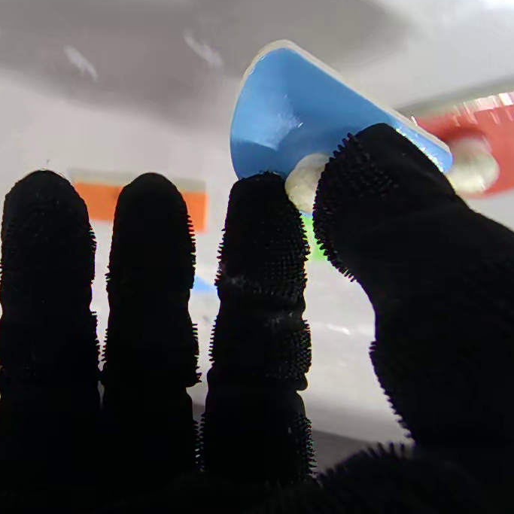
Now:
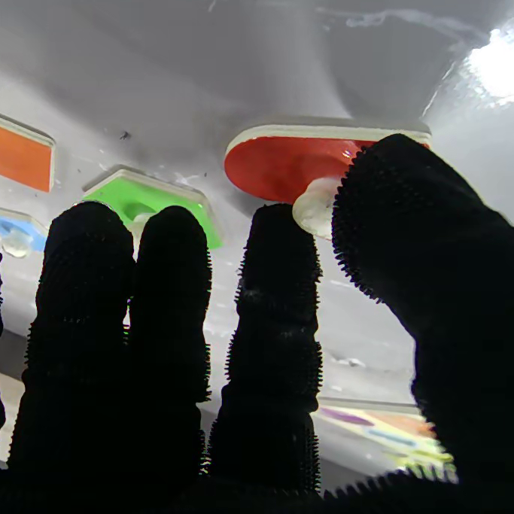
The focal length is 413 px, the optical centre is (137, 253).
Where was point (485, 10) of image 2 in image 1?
out of view
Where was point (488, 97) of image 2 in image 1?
out of view
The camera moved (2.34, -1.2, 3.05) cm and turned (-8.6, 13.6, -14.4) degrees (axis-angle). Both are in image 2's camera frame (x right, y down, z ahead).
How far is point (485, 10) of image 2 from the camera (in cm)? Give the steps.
Match in image 1: out of view, so can't triangulate
Depth by eye ≈ 5.8 cm
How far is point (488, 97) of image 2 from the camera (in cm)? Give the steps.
Match in image 1: out of view, so can't triangulate
Depth by eye ≈ 6.9 cm
